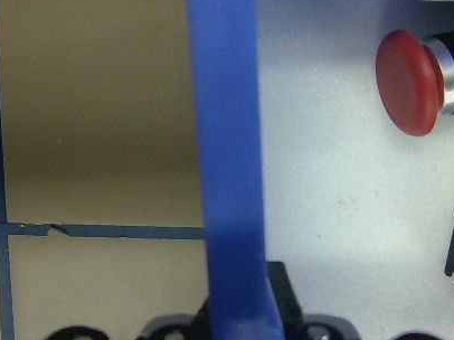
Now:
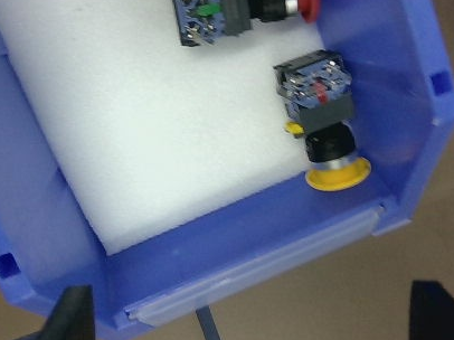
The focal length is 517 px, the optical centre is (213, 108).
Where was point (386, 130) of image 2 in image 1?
out of view
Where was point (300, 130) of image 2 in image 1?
out of view
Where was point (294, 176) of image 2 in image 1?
out of view
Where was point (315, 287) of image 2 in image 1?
out of view
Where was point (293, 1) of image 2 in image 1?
out of view
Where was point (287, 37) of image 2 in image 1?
out of view
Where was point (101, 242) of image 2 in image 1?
out of view
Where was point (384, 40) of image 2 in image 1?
out of view
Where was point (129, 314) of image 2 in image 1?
out of view
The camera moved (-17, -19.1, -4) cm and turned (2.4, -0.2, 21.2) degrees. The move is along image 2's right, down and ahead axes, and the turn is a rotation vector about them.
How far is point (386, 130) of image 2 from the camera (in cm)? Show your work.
In image 1: out of view, so can't triangulate
Estimated depth ≈ 27.2 cm
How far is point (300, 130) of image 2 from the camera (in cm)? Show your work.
In image 1: out of view, so can't triangulate
Estimated depth ≈ 29.5 cm
